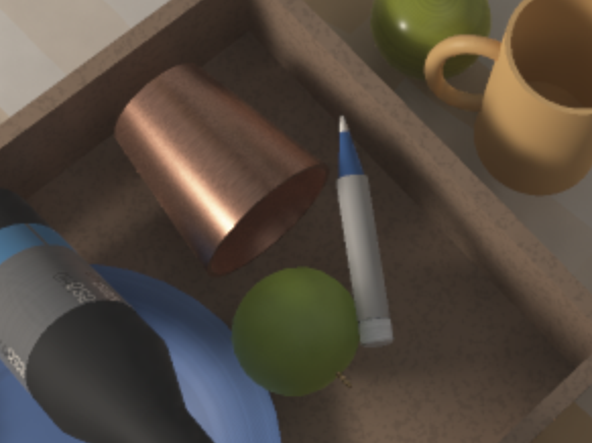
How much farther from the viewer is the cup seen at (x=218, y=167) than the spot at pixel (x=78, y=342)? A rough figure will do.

approximately 9 cm

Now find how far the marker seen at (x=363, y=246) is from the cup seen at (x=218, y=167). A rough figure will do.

approximately 8 cm

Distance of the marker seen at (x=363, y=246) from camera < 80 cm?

yep

